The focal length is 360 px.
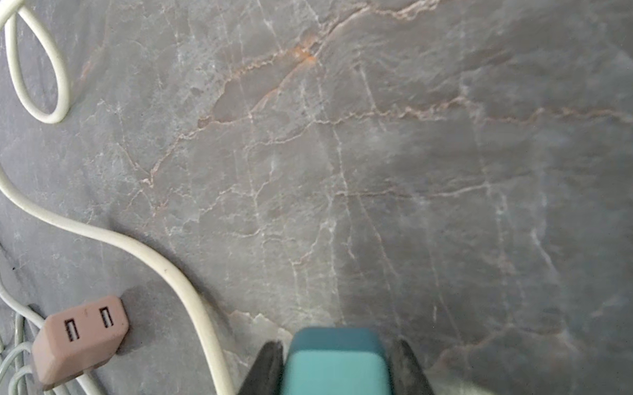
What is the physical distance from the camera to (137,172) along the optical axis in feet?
0.69

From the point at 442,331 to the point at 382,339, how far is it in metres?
0.02

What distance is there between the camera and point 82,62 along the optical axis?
247 millimetres

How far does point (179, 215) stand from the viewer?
18.6cm

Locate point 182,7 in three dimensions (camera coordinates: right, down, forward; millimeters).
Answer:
(-63, -85, 164)

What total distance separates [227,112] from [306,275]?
0.235 ft

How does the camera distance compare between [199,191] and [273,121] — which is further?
[199,191]

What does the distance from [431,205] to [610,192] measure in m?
0.04

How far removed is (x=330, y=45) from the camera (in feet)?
0.37

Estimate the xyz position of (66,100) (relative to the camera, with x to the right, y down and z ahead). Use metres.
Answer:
(-0.178, -0.066, 0.258)

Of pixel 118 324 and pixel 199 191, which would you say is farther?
pixel 118 324

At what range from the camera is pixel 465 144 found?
9.1 centimetres

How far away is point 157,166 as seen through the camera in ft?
0.64

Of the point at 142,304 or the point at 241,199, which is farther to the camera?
the point at 142,304

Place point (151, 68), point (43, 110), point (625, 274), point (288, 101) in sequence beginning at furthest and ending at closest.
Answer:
point (43, 110), point (151, 68), point (288, 101), point (625, 274)

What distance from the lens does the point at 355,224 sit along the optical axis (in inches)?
4.61

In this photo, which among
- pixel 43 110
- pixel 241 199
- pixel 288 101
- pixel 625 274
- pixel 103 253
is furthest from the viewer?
pixel 43 110

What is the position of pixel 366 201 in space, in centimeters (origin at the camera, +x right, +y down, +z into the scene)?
(1.6, 0.1, 11.3)

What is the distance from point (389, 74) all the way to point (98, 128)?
0.707 feet

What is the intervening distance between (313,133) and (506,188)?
6.3cm

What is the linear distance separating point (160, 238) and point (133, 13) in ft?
0.39

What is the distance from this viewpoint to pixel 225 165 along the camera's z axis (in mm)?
158

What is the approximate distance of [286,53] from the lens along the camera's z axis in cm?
12.7
